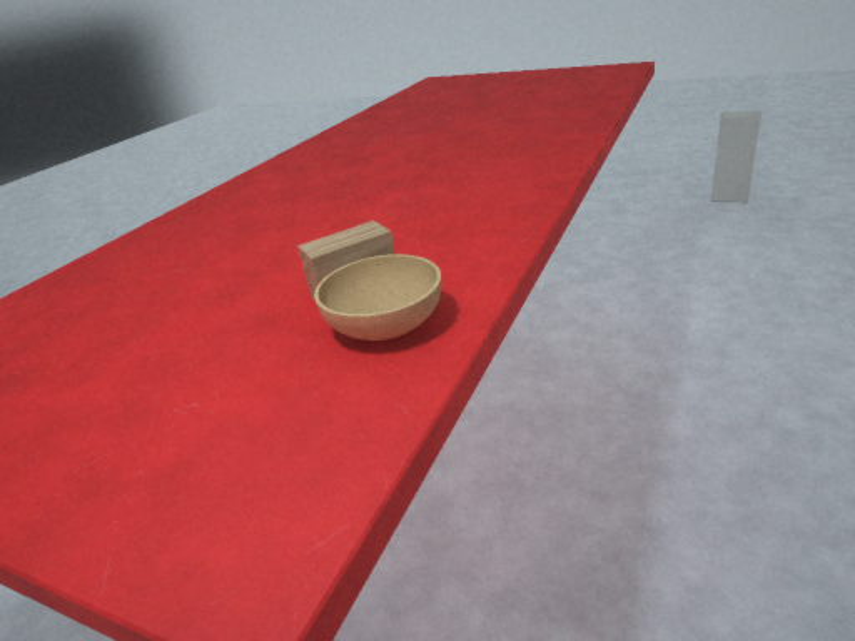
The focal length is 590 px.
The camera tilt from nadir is 59°.
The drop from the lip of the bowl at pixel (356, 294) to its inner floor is 38 mm.
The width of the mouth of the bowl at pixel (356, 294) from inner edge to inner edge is 99 mm.
